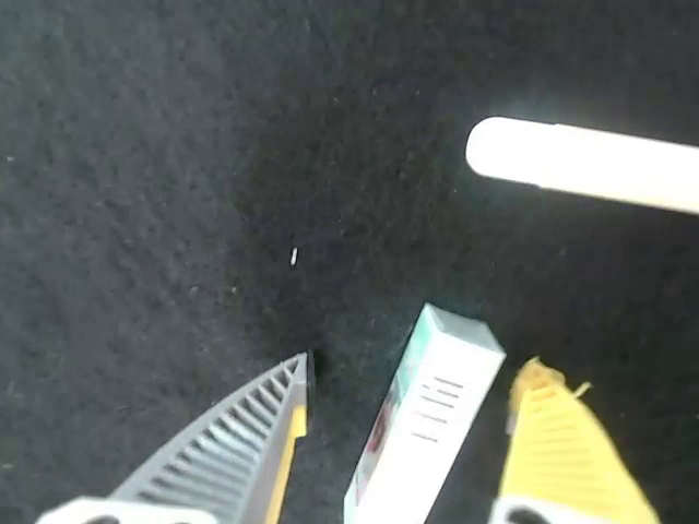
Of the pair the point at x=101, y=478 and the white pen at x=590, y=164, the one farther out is the point at x=101, y=478.
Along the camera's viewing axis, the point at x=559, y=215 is 11.3 cm out.
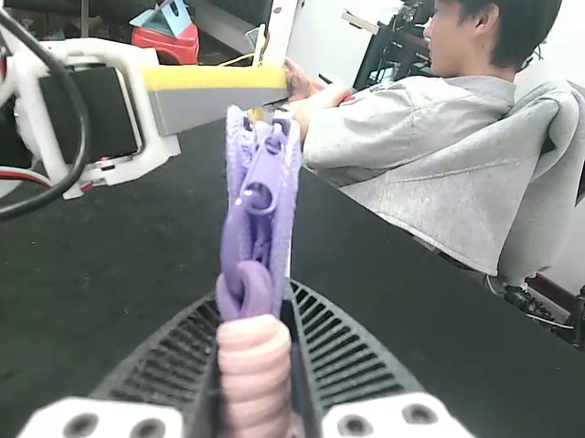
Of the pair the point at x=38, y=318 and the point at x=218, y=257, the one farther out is the point at x=218, y=257.
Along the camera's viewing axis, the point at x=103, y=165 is 14.8 cm out.
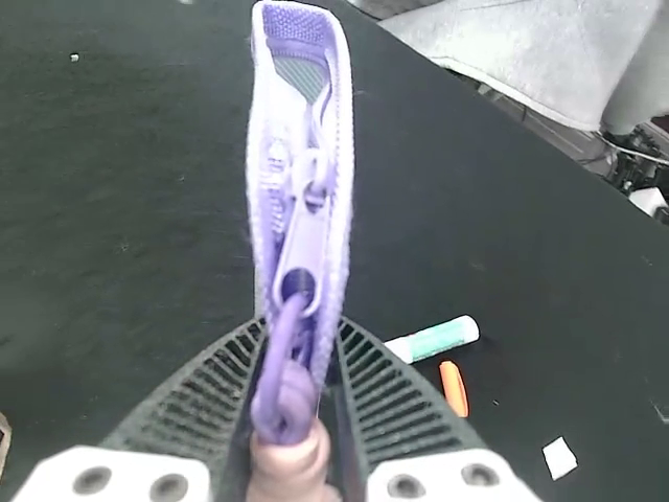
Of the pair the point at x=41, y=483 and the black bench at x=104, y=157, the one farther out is the black bench at x=104, y=157.
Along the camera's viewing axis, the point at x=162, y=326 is 34.3 cm out.
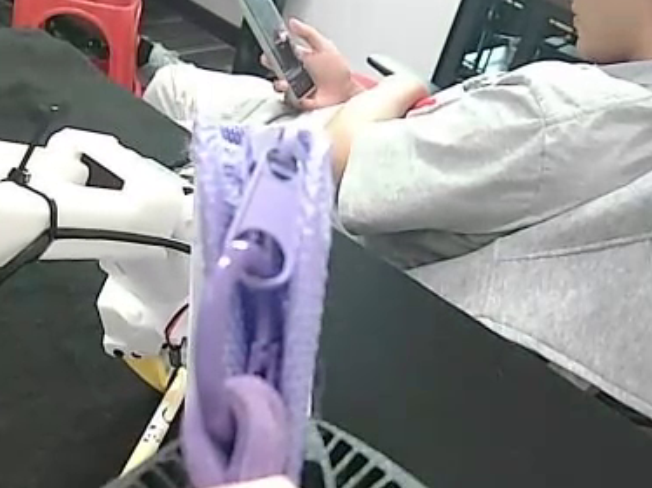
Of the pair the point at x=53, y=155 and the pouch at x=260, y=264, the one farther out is the point at x=53, y=155.
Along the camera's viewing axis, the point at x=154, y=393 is 45.5 cm out.
